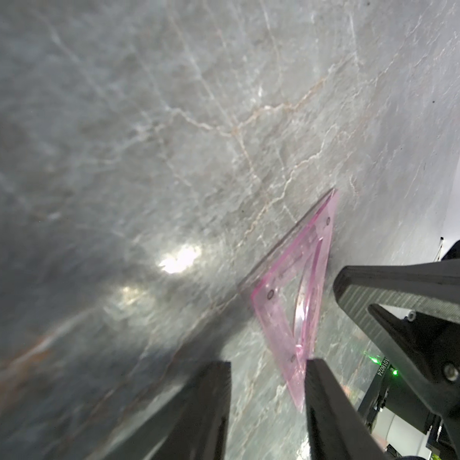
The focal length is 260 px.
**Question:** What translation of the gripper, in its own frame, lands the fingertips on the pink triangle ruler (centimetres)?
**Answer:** right 2.0 cm, up 2.2 cm, forward 4.1 cm

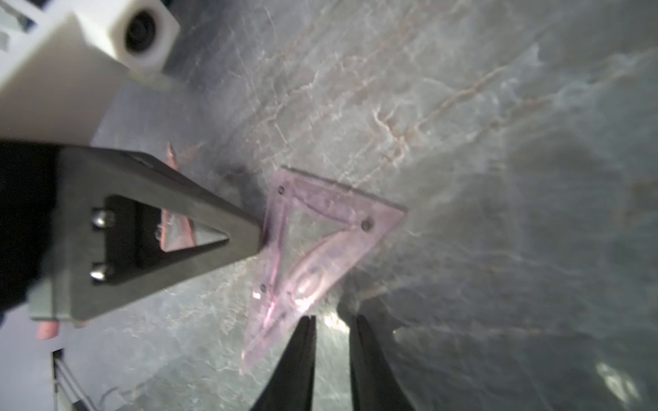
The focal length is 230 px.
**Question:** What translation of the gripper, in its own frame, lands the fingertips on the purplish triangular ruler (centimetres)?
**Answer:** right 1.5 cm, up 3.8 cm, forward 2.0 cm

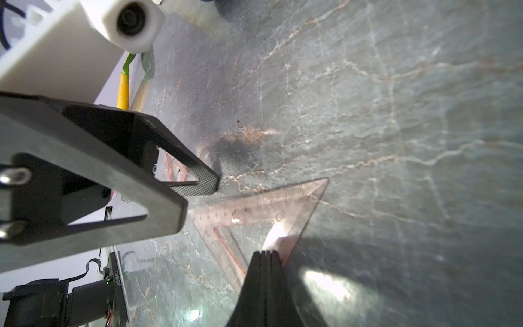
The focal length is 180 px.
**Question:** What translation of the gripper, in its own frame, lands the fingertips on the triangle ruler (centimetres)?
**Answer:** left 0.1 cm, up 0.7 cm, forward 2.0 cm

